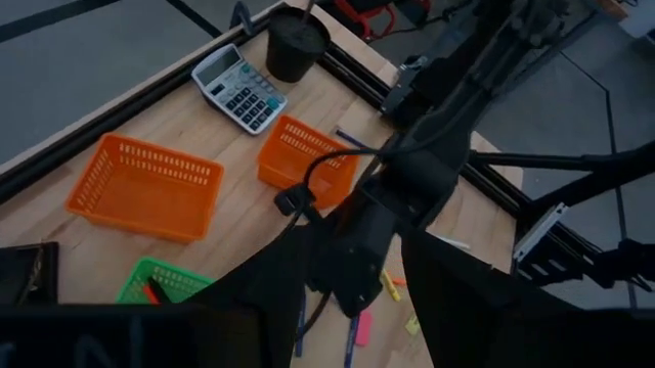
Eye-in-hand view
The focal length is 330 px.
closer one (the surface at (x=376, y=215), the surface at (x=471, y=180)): the surface at (x=376, y=215)
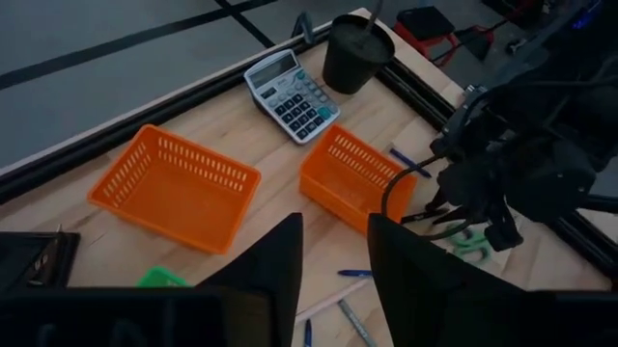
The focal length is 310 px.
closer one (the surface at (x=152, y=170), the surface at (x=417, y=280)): the surface at (x=417, y=280)
